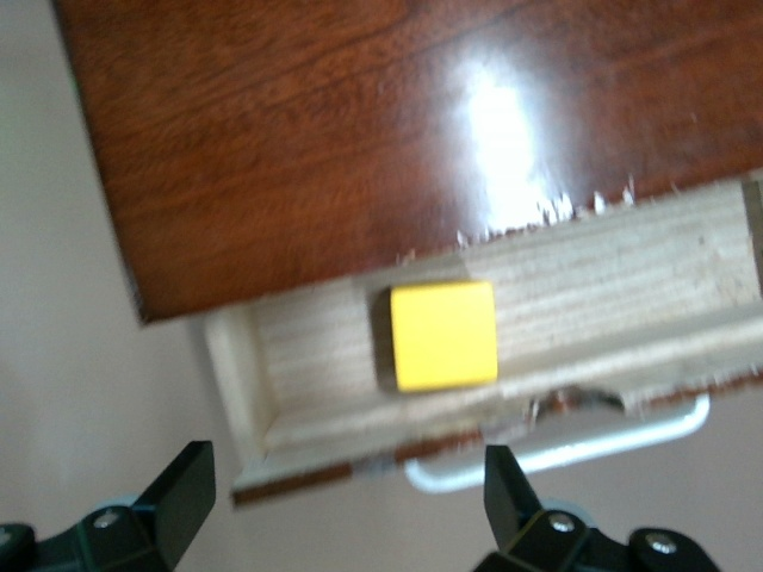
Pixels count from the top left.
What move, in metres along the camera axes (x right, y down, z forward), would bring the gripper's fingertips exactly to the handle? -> (0.045, 0.039, 0.080)
